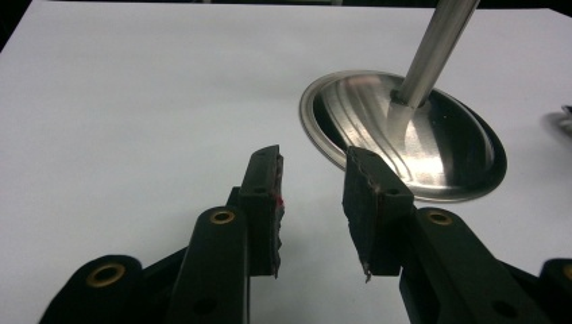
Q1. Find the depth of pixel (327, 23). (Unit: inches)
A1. about 13.8 in

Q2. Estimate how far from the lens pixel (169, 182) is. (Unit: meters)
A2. about 0.152 m

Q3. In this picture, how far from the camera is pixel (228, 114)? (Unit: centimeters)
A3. about 20.0 cm

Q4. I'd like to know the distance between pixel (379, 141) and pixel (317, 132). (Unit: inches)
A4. about 1.6 in

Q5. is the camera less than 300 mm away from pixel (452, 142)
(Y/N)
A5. Y

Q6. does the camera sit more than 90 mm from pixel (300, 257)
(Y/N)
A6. Y

